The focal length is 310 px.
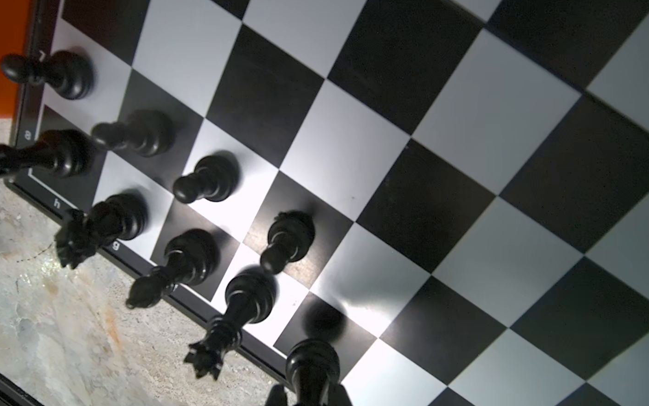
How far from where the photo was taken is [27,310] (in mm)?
173

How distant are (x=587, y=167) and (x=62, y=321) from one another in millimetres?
253

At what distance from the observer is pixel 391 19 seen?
0.094 metres

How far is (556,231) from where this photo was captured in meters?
0.100

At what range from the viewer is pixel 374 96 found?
0.327 feet

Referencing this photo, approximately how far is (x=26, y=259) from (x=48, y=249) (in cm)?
2.0

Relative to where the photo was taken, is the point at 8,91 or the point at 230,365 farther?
the point at 230,365

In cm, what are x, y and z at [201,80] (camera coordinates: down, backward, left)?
(-3.9, -10.7, 4.2)

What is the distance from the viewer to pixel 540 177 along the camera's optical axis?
9.8 centimetres

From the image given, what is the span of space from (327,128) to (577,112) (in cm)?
6.9

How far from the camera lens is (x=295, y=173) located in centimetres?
10.9

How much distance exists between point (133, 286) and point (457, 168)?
4.23 inches

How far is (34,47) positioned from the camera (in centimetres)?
11.5

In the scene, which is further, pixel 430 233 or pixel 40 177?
pixel 40 177

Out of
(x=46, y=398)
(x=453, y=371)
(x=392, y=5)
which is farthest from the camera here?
(x=46, y=398)

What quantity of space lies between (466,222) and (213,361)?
0.289 ft

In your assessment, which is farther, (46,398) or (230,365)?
(46,398)

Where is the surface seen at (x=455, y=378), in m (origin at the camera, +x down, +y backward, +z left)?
(0.062, -0.118, -0.049)

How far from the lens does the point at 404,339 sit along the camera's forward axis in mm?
117

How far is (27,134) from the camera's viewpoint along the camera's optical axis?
0.125 meters

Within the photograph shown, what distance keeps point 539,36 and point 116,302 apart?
0.206 m

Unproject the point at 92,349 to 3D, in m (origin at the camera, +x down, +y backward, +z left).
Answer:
(0.082, -0.172, 0.138)

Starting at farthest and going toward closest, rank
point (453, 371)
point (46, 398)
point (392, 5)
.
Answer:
point (46, 398)
point (453, 371)
point (392, 5)
